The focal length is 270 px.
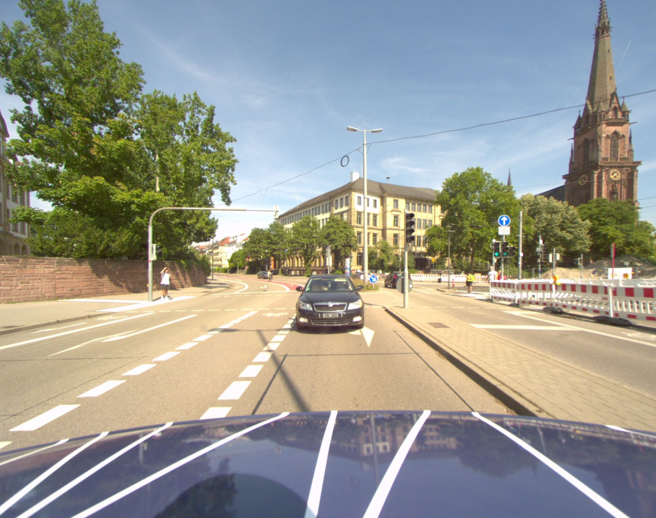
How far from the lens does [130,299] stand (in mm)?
16887

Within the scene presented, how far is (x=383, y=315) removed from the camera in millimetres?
9756

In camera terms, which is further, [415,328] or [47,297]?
[47,297]

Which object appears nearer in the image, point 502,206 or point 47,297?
point 47,297

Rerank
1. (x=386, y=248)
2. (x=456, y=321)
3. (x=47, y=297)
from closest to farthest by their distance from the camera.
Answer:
(x=456, y=321)
(x=47, y=297)
(x=386, y=248)

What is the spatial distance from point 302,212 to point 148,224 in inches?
2515

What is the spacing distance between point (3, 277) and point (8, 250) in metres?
34.8

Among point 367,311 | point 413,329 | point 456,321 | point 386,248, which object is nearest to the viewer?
point 413,329

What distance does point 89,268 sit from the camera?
16.7 m

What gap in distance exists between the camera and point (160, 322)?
9592 millimetres

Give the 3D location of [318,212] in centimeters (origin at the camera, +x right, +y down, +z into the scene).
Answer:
(-240, -1220, 7347)

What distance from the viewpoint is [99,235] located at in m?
15.9

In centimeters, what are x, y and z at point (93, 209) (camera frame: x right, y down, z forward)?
(-1401, -294, 1706)

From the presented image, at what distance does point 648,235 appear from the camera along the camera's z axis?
6258cm

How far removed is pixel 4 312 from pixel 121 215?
8.65 m

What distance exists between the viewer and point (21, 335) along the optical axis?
26.4 ft

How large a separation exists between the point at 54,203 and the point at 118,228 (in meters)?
4.31

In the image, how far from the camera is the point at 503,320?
8818 millimetres

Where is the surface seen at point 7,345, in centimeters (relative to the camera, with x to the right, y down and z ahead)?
(-806, 220, 702)

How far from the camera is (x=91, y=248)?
16.4 metres

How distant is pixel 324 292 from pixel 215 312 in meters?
5.75

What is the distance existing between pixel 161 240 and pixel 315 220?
43.6 meters

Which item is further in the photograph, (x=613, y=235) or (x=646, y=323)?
(x=613, y=235)
